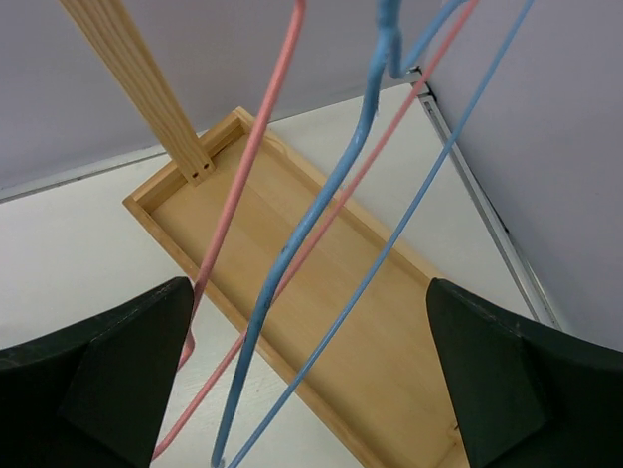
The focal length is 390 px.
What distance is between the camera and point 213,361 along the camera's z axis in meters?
0.54

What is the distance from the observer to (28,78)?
1.636 feet

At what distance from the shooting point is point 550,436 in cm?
7.1

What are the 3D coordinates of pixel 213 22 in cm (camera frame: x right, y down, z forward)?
(-12.8, -27.6, 50.2)

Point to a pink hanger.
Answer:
[240,174]

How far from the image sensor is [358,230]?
0.58 meters

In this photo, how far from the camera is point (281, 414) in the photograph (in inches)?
20.06

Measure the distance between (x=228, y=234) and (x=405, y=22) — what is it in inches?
16.92

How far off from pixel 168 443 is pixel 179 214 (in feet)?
1.06

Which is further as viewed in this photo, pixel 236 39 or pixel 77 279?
pixel 77 279

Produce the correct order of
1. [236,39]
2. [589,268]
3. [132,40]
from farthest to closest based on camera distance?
[236,39], [589,268], [132,40]

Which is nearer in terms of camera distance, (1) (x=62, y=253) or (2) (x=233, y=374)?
(2) (x=233, y=374)

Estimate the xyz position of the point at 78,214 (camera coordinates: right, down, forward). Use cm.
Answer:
(-37.9, -3.2, 63.0)

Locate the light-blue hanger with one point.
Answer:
(311, 215)

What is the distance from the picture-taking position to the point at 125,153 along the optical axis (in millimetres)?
671

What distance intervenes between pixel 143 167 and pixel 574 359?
688 mm

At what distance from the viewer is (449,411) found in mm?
496

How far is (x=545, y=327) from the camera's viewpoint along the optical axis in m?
0.09

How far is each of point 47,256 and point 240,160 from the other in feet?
1.11
